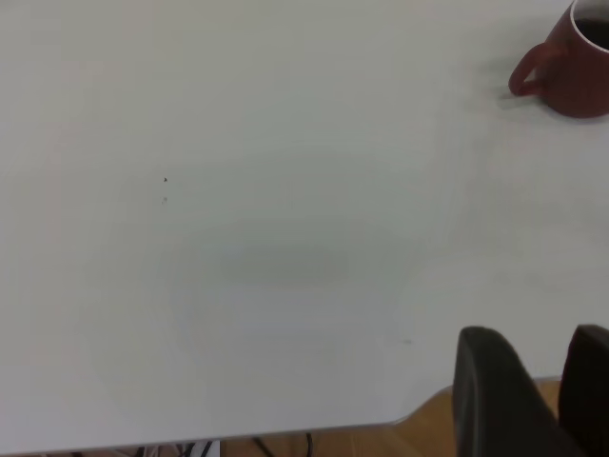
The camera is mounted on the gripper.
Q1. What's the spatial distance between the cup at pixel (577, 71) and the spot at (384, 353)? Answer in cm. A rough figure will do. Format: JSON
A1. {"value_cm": 30}

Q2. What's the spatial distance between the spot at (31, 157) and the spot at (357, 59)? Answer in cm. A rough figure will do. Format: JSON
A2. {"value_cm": 33}

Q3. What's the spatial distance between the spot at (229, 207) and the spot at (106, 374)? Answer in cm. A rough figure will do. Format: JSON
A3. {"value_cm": 17}

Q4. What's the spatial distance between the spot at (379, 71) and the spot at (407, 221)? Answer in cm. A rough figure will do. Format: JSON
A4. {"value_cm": 17}

